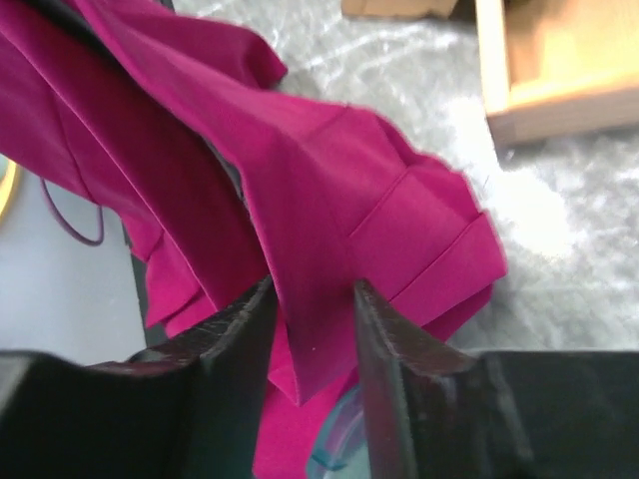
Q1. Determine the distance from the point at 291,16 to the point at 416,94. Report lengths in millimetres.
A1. ~194 millimetres

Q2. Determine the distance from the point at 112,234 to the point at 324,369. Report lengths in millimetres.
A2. ~431 millimetres

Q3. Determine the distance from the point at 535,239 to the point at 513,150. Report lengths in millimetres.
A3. ~69 millimetres

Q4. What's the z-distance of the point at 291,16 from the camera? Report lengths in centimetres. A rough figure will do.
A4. It's about 43 centimetres away.

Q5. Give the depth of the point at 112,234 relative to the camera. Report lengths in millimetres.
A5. The point at 112,234 sits about 492 millimetres away.

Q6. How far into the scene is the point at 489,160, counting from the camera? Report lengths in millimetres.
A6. Estimated at 294 millimetres.

